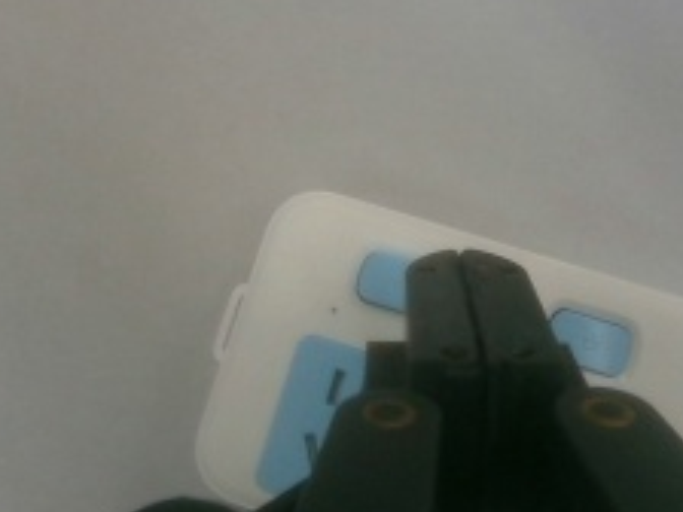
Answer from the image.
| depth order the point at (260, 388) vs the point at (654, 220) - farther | point at (654, 220) |
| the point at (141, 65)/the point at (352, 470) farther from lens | point at (141, 65) |
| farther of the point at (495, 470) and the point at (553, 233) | point at (553, 233) |
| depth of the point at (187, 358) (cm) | 18 |
